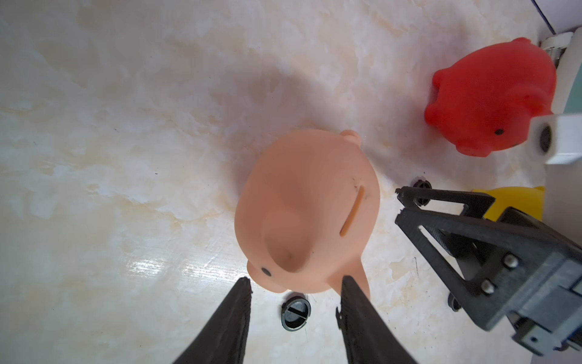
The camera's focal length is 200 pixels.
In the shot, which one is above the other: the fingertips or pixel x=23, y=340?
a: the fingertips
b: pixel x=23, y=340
a
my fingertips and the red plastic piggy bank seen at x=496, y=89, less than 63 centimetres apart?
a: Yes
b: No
a
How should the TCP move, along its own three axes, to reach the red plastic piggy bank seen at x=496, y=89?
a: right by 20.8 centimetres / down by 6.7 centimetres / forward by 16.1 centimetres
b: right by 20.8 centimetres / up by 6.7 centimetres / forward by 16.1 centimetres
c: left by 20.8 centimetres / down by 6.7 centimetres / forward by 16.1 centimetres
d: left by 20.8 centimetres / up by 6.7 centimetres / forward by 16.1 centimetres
b
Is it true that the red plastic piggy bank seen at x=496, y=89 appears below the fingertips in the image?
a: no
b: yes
a
